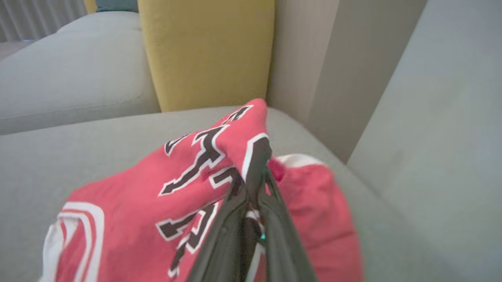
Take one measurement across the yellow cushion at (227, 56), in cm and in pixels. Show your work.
Actual size ≈ 30.3 cm
Edges: (147, 56), (271, 56)
Apparent size = 271 − 147 = 124 px
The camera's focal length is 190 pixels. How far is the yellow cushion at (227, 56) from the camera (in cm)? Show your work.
Distance = focal length × actual size ÷ apparent size = 190 × 30.3 ÷ 124 = 46.4 cm
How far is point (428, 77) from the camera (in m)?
0.40
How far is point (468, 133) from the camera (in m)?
0.35
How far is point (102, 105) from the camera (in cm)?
48.1
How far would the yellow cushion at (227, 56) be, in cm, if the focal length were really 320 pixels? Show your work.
Distance = focal length × actual size ÷ apparent size = 320 × 30.3 ÷ 124 = 78.2 cm
